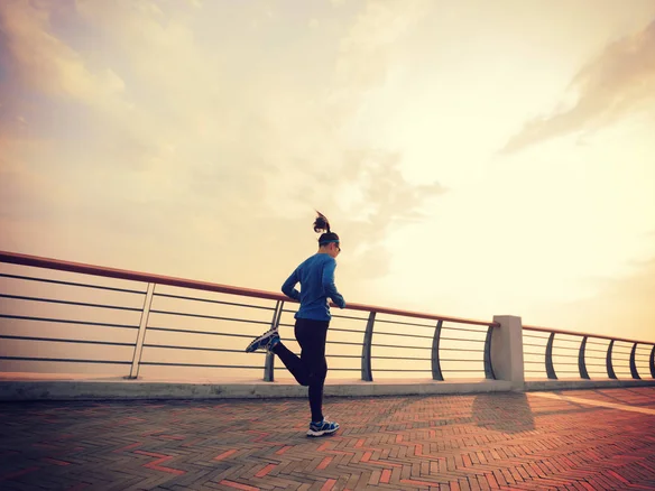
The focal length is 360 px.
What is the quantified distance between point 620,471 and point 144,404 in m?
5.00

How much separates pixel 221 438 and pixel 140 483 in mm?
1078

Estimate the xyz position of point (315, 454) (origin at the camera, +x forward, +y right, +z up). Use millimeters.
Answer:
(3005, -99, -1783)

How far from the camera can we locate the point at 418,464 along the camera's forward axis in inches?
115

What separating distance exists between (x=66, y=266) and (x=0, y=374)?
1.43 metres

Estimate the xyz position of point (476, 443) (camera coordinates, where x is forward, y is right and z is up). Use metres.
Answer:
(3.70, 1.56, -2.09)

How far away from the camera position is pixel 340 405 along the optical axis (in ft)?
17.5

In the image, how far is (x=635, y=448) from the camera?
3866 millimetres

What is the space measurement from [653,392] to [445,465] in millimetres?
10933

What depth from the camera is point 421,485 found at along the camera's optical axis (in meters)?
2.49

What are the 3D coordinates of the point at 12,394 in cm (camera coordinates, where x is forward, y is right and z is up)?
(397, -349, -167)

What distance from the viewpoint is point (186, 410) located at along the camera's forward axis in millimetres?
4245

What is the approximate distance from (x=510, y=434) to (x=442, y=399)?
90.9 inches

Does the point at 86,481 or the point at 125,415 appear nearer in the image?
the point at 86,481

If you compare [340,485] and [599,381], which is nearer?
[340,485]

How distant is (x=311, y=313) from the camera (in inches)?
145

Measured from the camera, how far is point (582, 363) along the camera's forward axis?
34.8 feet

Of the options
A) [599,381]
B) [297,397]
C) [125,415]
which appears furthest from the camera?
[599,381]

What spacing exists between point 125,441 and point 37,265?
2.32 metres

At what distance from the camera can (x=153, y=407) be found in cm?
426

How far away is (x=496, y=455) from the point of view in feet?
10.8

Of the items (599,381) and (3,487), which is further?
(599,381)

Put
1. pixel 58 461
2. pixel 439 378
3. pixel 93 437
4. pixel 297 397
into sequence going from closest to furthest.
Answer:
pixel 58 461
pixel 93 437
pixel 297 397
pixel 439 378
